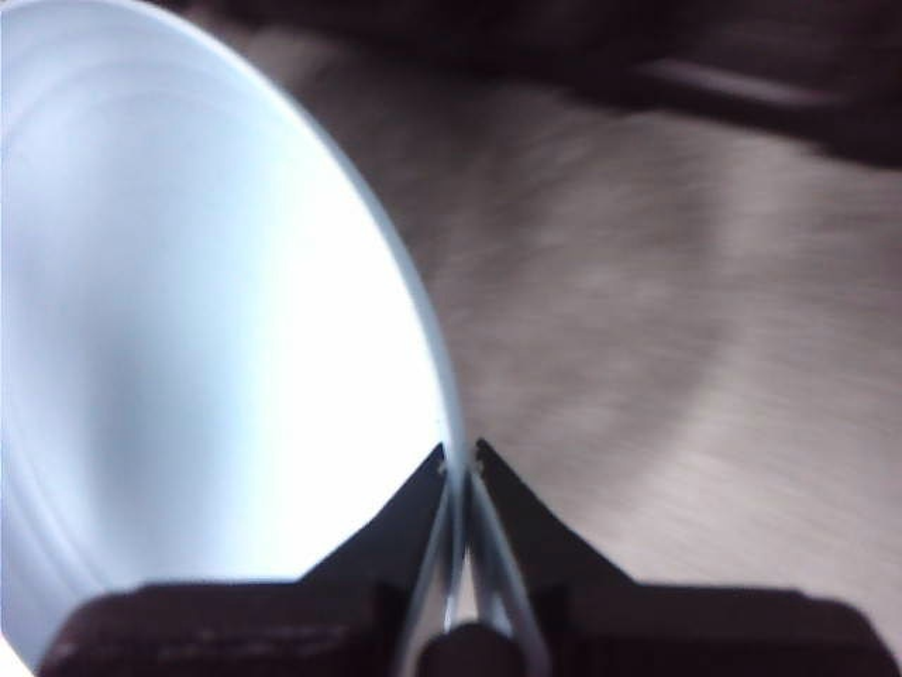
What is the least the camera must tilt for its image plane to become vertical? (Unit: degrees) 64
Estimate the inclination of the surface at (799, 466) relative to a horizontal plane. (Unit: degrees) 0
